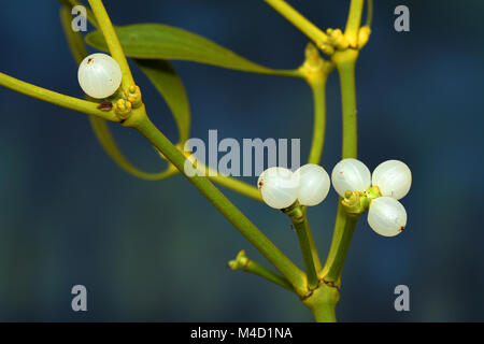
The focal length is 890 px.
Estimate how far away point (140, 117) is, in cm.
15.7
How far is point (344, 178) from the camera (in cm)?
15.8
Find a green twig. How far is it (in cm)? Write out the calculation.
Pixel: (304, 242)
Endpoints: (295, 202), (316, 286)
Apparent size = √((316 − 295)² + (286 − 202)²) = 87 px
Physical size ≈ 1.5 cm
Depth = focal length × physical size ÷ apparent size = 890 × 1.5 ÷ 87 = 15.3 cm
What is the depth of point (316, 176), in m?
0.154
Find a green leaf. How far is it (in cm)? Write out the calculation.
Pixel: (179, 47)
Endpoints: (90, 32), (301, 75)
Apparent size = √((301 − 90)² + (75 − 32)²) = 215 px
Physical size ≈ 4.9 cm
Depth = focal length × physical size ÷ apparent size = 890 × 4.9 ÷ 215 = 20.3 cm
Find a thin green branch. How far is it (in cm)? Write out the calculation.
Pixel: (219, 202)
Endpoints: (133, 114), (303, 286)
Apparent size = √((303 − 133)² + (286 − 114)²) = 242 px
Physical size ≈ 4.3 cm
Depth = focal length × physical size ÷ apparent size = 890 × 4.3 ÷ 242 = 15.8 cm
